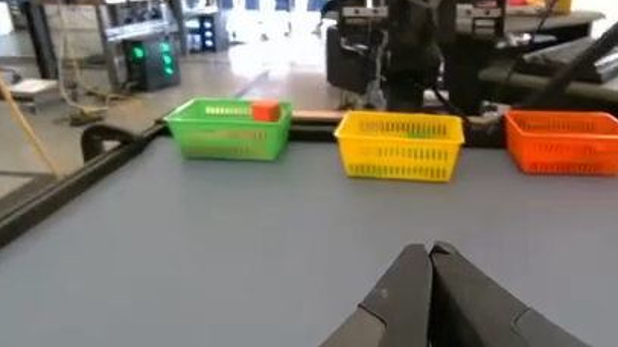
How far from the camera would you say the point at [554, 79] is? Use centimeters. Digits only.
64.9
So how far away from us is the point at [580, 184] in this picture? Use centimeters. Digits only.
55.8
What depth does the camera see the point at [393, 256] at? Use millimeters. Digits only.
435
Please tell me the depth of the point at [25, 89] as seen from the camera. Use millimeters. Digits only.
4469
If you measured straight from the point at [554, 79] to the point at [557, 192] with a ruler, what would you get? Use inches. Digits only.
7.6
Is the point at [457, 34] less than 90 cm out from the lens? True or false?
True
